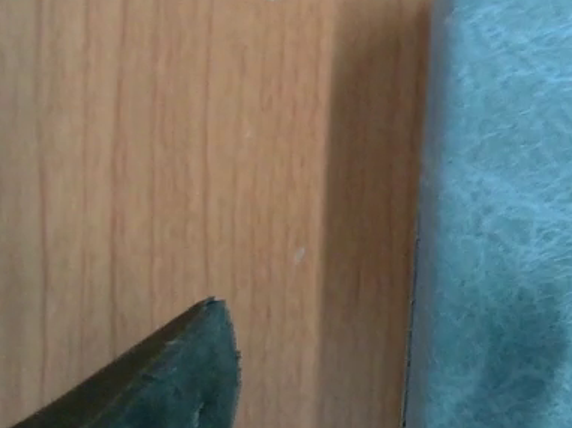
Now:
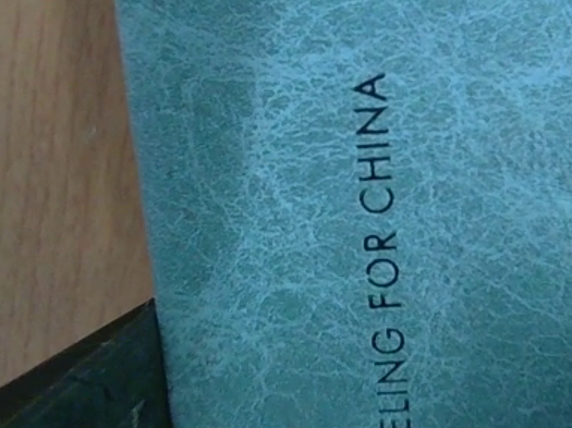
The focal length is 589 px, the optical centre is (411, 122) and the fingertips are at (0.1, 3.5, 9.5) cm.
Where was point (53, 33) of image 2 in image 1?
[264, 179]
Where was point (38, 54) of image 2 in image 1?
[253, 198]
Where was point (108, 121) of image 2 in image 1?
[314, 242]
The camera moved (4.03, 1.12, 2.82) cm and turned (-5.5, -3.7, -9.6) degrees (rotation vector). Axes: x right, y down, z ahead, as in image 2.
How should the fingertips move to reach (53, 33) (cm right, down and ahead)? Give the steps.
Same point in image 1: (264, 179)
Lens distortion: small
Without the rotation = (264, 179) rotated by (5.5, 3.7, 9.6) degrees = (301, 100)
Shift in x = 301 - 53 = 248 px
Pixels from centre = 301 - 411 = -110 px
Depth = (focal length * move right - pixels from centre * move ahead) / shift = (589 * 4.03 - (-110) * 2.82) / 248 = (2373.67 - (-310.2)) / 248 = 2683.87 / 248 = 10.8 cm
Right of the camera: about -6.7 cm
Down from the camera: about -1.7 cm
Offset = (right, down, depth) - fingertips = (-6.7, -1.7, 10.8) - (0.1, 3.5, 9.5) = (-6.8, -5.2, 1.3) cm
Would closing now pinch that exact spot? no
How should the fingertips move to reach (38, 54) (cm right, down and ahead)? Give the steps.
Same point in image 1: (253, 198)
Lens distortion: small
Without the rotation = (253, 198) rotated by (5.5, 3.7, 9.6) degrees = (288, 117)
Shift in x = 288 - 38 = 250 px
Pixels from centre = 288 - 411 = -123 px
Depth = (focal length * move right - pixels from centre * move ahead) / shift = (589 * 4.03 - (-123) * 2.82) / 250 = (2373.67 - (-346.86)) / 250 = 2720.53 / 250 = 10.9 cm
Right of the camera = (x - centre x) * depth / focal length = (38 - 411) * 10.9 / 589 = -6.9 cm
Down from the camera = (y - centre y) * depth / focal length = (54 - 122) * 10.9 / 589 = -1.3 cm
Offset = (right, down, depth) - fingertips = (-6.9, -1.3, 10.9) - (0.1, 3.5, 9.5) = (-7.0, -4.8, 1.4) cm
Would closing now pinch that exact spot? no
